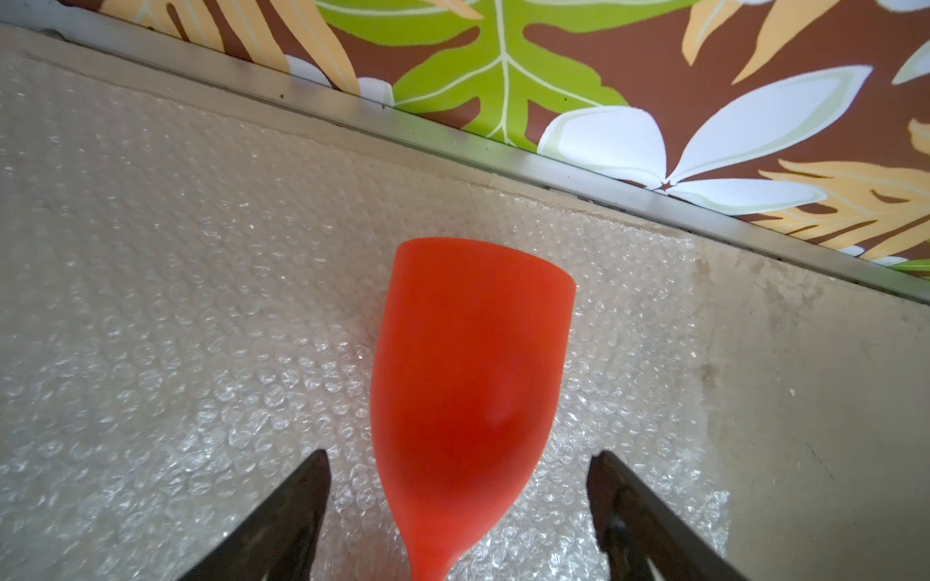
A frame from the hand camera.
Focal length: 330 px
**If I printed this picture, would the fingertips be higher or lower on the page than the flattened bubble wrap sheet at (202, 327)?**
Lower

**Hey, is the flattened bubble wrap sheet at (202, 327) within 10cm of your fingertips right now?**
No

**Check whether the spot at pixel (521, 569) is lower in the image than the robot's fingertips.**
Yes

